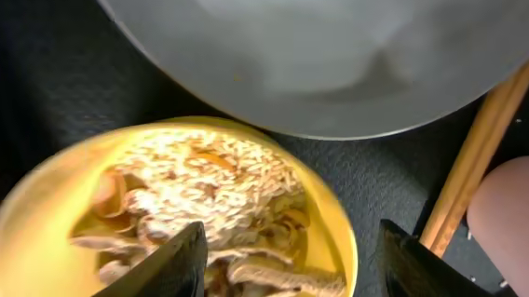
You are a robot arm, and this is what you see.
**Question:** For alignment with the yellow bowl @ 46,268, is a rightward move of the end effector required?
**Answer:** no

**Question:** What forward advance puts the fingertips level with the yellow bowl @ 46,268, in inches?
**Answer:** 0.4 in

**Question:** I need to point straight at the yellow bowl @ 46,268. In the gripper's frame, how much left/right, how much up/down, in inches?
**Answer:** left: 3.8 in; down: 1.1 in

